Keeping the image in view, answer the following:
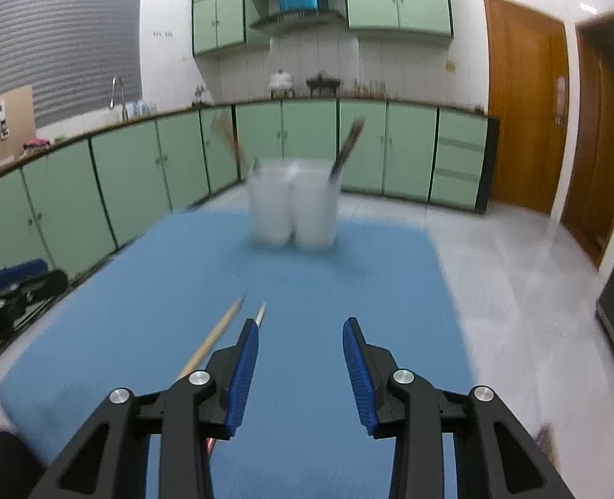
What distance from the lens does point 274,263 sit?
415 mm

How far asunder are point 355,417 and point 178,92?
2.772 m

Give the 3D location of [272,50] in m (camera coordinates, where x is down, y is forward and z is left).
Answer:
(-1.995, 2.209, 0.333)

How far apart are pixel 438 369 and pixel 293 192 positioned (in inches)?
12.25

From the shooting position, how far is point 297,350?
27.3cm

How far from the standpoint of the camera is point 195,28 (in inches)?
74.17

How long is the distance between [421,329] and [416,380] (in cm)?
24.8

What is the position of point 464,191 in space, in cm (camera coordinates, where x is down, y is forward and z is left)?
(-43.5, 177.6, -117.3)

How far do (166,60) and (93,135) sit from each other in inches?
52.79

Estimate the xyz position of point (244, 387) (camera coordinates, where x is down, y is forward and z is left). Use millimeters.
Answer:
(45, 81, 20)

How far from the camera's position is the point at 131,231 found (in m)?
1.453

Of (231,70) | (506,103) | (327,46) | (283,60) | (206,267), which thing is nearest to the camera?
(206,267)

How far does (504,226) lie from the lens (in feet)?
5.503

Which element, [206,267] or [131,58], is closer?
[206,267]

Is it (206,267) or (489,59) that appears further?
(489,59)

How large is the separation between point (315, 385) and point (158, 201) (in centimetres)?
175.2

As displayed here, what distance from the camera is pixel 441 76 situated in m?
1.822

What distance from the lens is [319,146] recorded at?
204.8 cm

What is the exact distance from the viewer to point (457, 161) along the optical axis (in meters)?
1.696

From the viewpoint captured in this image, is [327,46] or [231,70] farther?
[231,70]

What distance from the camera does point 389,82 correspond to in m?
2.027

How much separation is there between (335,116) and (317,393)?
2011 millimetres

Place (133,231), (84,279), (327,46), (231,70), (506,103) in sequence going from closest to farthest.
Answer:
1. (84,279)
2. (133,231)
3. (506,103)
4. (327,46)
5. (231,70)
